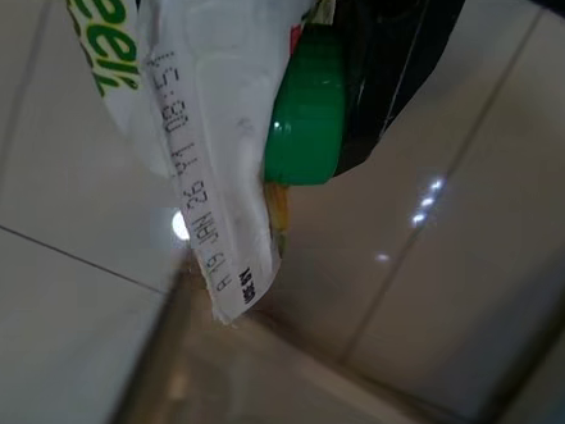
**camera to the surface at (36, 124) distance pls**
675 mm.

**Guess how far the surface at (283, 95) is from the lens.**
74 mm.

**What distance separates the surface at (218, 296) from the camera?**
82 mm.

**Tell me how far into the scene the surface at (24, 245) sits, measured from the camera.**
714 mm.

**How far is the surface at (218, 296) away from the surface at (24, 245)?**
733 mm.

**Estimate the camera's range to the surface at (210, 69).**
63 mm.

